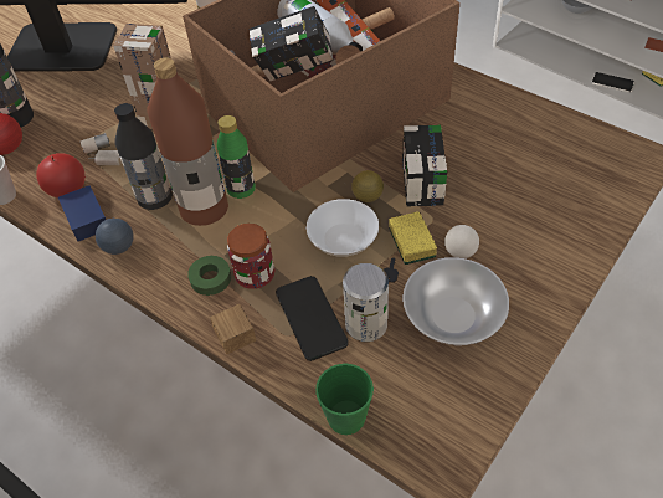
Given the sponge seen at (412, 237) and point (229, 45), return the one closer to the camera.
sponge seen at (412, 237)
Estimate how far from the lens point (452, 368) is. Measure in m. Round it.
1.1
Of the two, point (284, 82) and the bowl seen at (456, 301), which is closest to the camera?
bowl seen at (456, 301)
